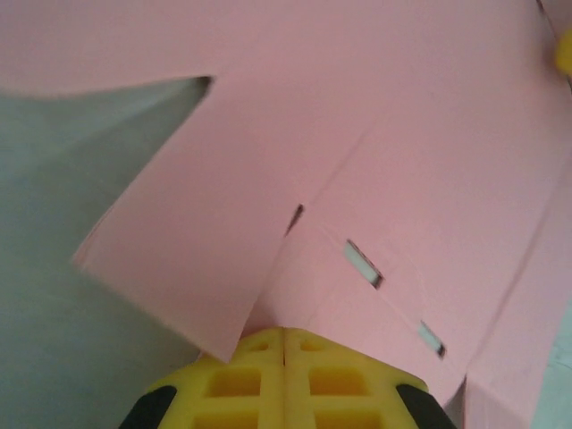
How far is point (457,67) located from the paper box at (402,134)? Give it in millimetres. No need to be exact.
Just about 40 millimeters.
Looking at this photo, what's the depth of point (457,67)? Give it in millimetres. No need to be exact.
Point (457,67) sits about 129 millimeters away.
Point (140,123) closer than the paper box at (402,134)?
yes
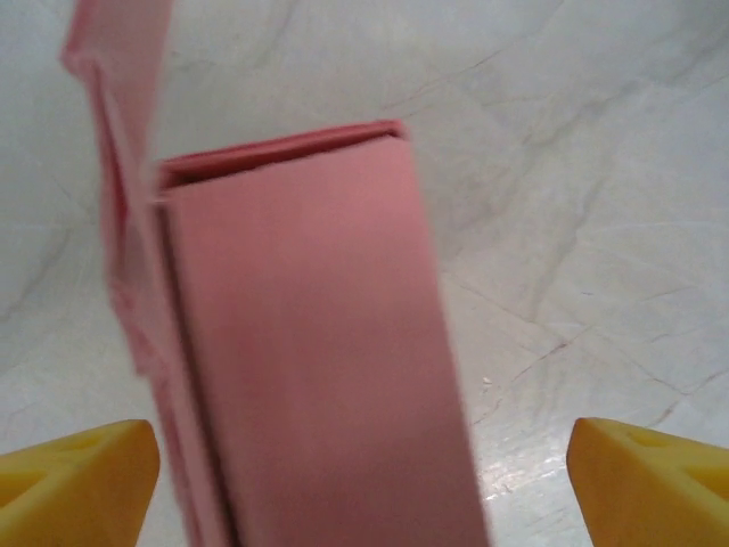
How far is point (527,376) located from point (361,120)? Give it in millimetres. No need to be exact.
Just about 122 millimeters.
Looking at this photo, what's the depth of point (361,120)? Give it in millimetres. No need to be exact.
Point (361,120) sits about 175 millimeters away.
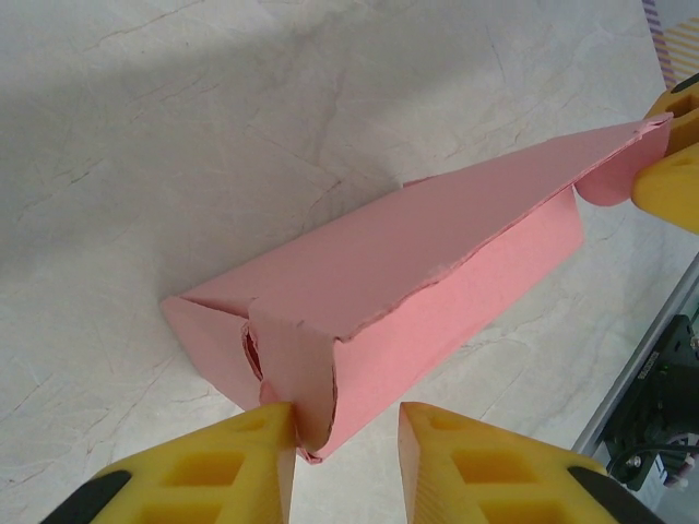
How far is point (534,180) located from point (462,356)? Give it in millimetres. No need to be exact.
Just about 180 millimeters.
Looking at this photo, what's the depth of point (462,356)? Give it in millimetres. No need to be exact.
Point (462,356) sits about 289 millimeters away.
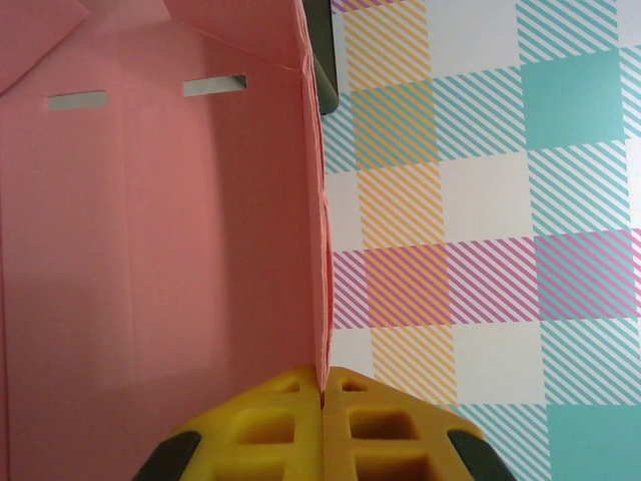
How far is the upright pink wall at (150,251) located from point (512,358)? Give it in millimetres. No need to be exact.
Just about 387 millimeters.
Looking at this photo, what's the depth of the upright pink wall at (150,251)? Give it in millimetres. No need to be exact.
The upright pink wall at (150,251) sits about 135 millimeters away.
